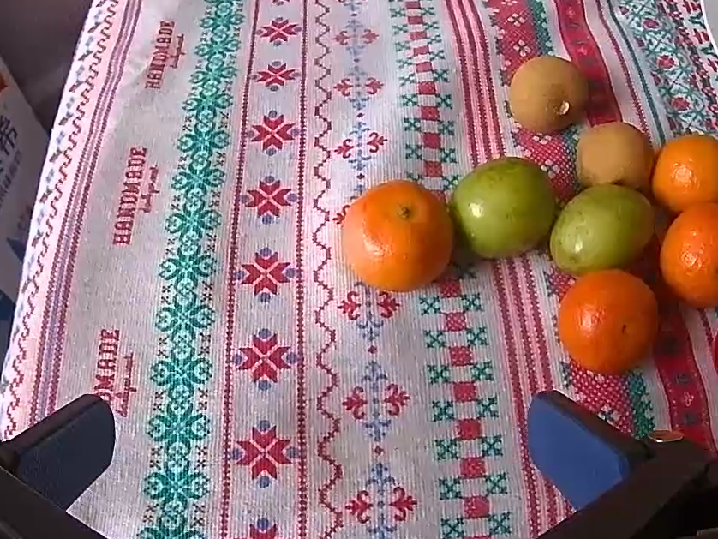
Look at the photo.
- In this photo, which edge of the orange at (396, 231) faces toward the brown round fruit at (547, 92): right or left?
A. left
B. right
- B
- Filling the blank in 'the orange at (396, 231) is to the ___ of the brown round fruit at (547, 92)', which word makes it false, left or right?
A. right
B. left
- A
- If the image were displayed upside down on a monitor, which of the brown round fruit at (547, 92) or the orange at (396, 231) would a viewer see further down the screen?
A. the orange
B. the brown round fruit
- B
